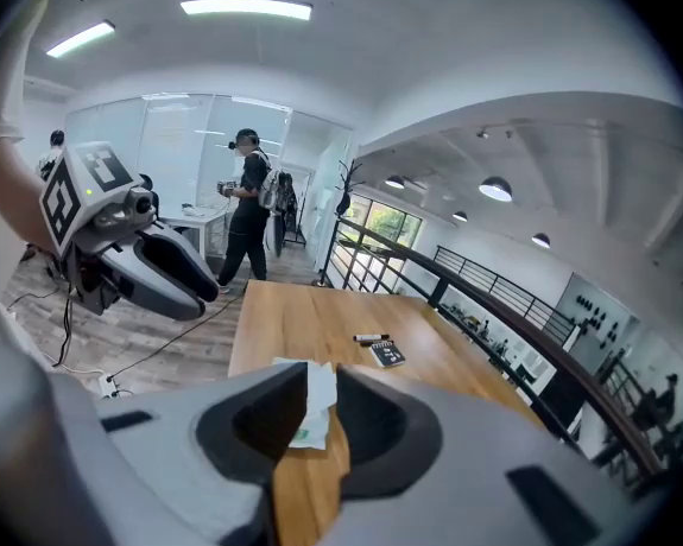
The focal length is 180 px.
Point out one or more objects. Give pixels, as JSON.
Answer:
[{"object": "pack", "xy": [309, 417]}]

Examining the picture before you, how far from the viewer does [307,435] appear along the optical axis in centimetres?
25.4

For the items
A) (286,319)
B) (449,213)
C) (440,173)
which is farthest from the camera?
(449,213)

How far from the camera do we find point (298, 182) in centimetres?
382.2

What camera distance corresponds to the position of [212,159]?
189.7 centimetres

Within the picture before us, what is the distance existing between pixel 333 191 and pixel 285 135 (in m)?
1.10

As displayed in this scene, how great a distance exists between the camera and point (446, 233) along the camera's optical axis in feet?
20.91

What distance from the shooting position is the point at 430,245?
21.222ft

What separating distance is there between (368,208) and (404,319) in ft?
17.34

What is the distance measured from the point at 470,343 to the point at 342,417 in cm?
98.8

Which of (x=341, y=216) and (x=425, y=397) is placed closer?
(x=425, y=397)

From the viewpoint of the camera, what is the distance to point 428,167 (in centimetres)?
438.6

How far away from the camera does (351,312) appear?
74.2cm

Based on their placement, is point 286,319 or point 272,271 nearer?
point 286,319

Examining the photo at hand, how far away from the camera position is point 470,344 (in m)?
0.77

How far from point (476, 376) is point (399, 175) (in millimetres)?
5079

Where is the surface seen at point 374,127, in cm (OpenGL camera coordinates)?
(48.8, 197.0, -206.5)

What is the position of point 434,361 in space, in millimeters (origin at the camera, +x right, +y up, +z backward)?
(350, -325, -596)
